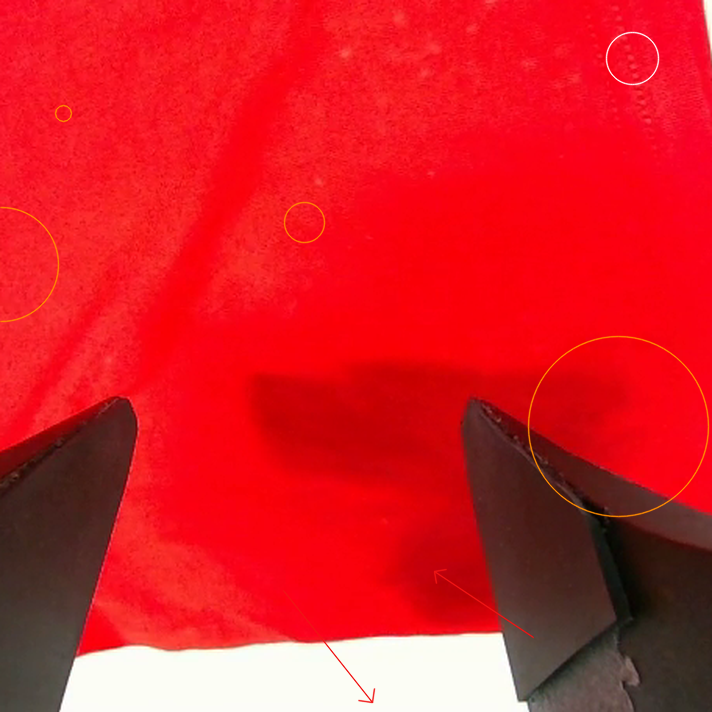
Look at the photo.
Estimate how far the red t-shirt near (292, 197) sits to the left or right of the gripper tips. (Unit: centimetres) left by 0.3 cm
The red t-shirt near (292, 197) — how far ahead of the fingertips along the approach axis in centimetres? 6.1 cm
